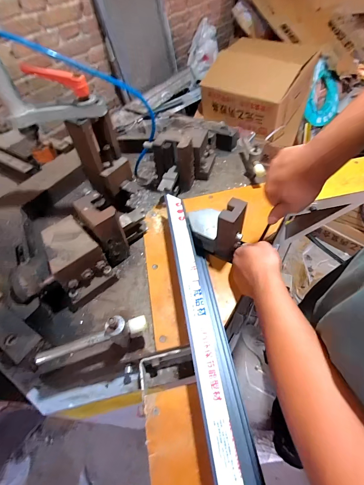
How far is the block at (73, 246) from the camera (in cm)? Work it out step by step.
Edge pixels: (47, 227), (81, 279)
True span ≈ 11.2 cm
Span in the image = √((81 − 47)² + (279 − 227)²) = 62 px
Focal length ≈ 250 px
Distance = focal length × true span ÷ span in the image = 250 × 11.2 ÷ 62 = 45.2 cm
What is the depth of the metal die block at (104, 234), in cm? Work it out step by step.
Edge pixels: (83, 196), (126, 258)
True span ≈ 14.7 cm
Span in the image = √((126 − 83)² + (258 − 196)²) = 75 px
Distance = focal length × true span ÷ span in the image = 250 × 14.7 ÷ 75 = 49.0 cm
